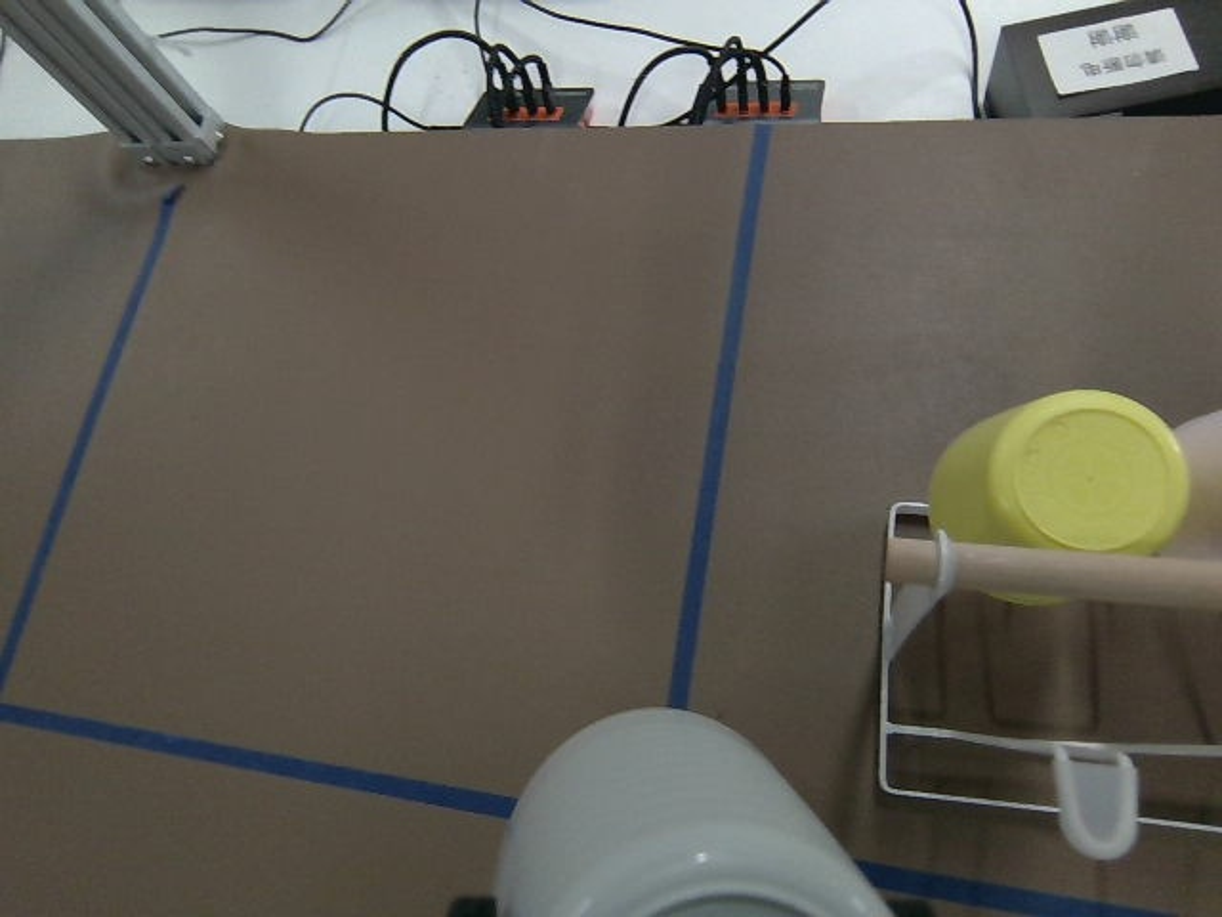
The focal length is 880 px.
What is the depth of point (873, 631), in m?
0.42
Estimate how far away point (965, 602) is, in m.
0.41
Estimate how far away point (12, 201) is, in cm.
64.7
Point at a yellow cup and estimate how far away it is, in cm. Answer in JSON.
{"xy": [1072, 469], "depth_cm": 26.9}
